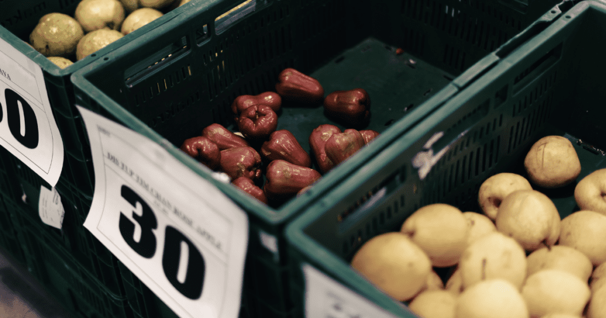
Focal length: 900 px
### What length does the white paper price tag seen at (51, 207) have? (Unit: centimeters)
~9cm.

### Any idea how wide the white paper price tag seen at (51, 207) is? (Unit: centimeters)
~5cm.

### If I'm looking through this camera, how far away is the white paper price tag seen at (51, 207)? (Unit: centimeters)
~180cm.

